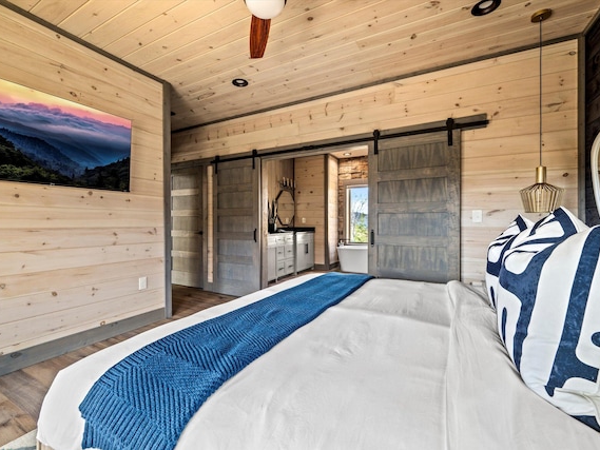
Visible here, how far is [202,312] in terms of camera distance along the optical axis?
1.38 metres

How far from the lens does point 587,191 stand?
2.39m

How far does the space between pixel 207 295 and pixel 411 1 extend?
408 cm

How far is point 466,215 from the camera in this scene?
2.87m

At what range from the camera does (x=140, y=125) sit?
2939 millimetres

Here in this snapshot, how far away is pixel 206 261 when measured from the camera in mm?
4454

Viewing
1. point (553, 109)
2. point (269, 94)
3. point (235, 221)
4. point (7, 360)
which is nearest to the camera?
point (7, 360)

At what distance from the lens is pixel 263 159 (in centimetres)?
396

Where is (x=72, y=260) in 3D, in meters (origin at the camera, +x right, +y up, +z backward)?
(-1.97, -0.31, -2.36)

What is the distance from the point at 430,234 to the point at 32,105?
12.1ft

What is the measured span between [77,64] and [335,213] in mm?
5133

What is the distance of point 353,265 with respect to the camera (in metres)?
5.80

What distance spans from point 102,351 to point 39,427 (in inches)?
10.0

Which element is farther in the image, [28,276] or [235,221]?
[235,221]

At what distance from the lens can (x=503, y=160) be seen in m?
2.73

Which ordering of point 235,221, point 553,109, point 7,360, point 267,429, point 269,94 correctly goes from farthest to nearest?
1. point 235,221
2. point 269,94
3. point 553,109
4. point 7,360
5. point 267,429

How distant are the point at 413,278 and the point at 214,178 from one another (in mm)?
3116

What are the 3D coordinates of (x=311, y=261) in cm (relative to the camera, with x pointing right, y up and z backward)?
(24, -80, -616)

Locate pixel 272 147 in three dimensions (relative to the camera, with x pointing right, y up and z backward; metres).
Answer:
(-0.38, 1.07, -3.87)

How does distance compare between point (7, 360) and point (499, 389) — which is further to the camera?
point (7, 360)

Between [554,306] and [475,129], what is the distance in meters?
2.65

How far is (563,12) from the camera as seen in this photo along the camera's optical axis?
7.34ft

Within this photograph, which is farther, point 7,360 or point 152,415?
point 7,360
